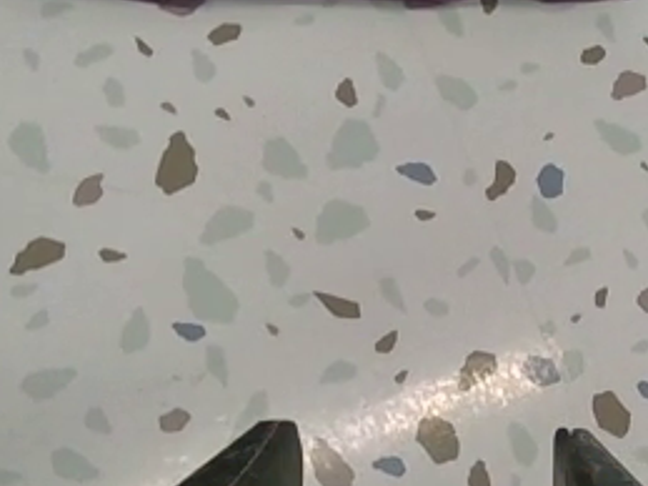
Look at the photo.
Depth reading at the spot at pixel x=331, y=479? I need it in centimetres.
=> 33.9 centimetres.
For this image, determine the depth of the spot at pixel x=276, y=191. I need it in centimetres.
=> Looks like 37.5 centimetres.
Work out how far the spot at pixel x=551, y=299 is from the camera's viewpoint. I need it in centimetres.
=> Looks like 37.7 centimetres.
